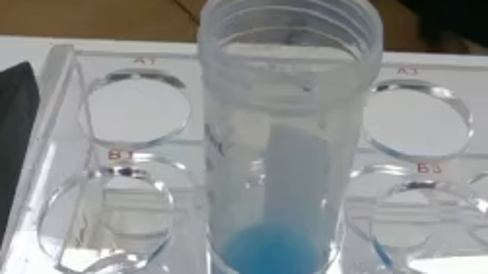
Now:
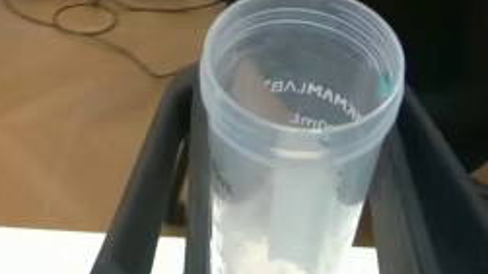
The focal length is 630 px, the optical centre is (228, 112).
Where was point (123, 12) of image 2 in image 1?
out of view
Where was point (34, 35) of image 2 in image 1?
out of view
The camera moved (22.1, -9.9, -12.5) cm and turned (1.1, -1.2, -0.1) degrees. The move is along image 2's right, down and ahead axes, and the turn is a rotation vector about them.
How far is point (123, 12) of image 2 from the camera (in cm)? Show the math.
Same point in image 1: out of view, so can't triangulate
Depth by eye ≈ 189.2 cm
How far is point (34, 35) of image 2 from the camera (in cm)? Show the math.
Same point in image 1: out of view, so can't triangulate
Depth by eye ≈ 180.5 cm
